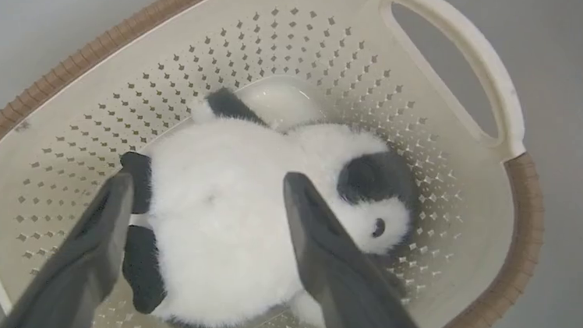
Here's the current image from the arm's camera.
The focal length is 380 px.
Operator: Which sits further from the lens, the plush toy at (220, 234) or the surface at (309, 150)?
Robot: surface at (309, 150)
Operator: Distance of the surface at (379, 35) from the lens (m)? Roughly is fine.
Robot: 0.25
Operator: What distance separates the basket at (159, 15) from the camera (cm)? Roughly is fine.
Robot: 22
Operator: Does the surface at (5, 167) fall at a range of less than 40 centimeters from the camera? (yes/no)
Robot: Yes.
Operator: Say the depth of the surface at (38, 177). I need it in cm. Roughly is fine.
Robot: 25
